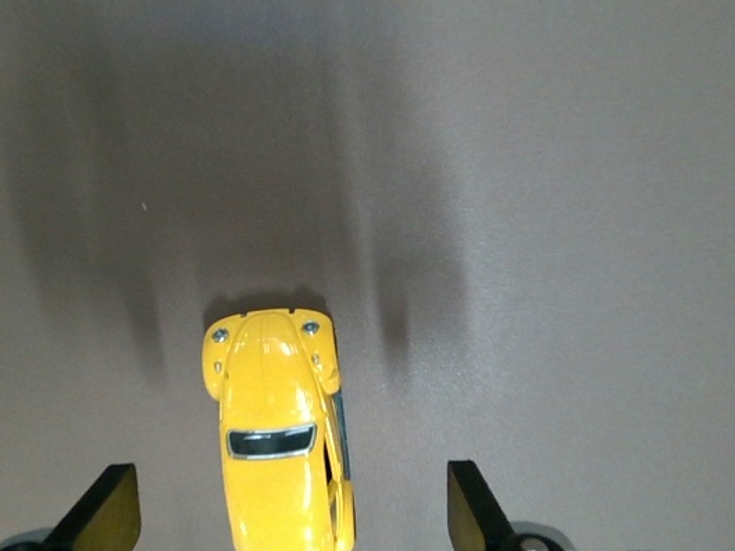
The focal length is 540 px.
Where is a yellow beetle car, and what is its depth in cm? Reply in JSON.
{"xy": [278, 447], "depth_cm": 15.7}
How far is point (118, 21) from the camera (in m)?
0.17
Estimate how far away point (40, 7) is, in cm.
17.4
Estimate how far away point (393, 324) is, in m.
0.19
